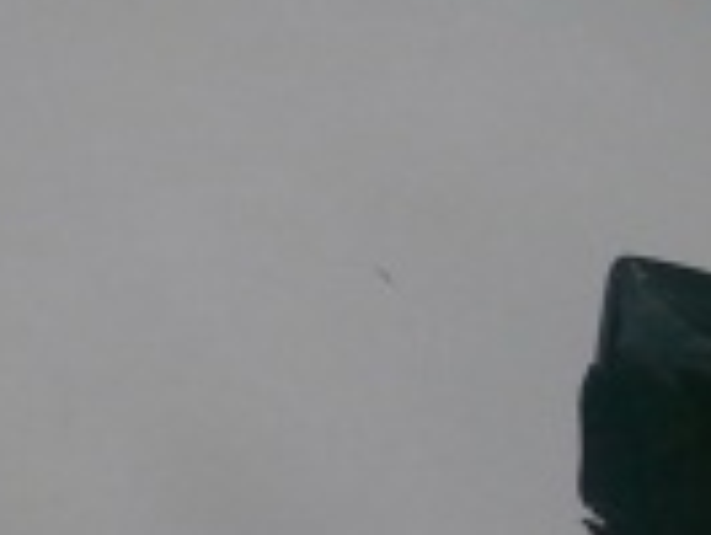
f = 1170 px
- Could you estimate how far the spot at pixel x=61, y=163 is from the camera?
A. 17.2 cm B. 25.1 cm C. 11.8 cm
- B
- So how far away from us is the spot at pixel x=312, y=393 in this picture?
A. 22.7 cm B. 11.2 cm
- A
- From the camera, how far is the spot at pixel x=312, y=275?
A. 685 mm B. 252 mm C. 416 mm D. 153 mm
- B
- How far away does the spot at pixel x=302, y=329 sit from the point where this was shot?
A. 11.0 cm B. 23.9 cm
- B
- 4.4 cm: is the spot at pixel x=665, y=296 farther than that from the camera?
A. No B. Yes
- B
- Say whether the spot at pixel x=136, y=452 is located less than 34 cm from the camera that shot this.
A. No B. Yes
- B
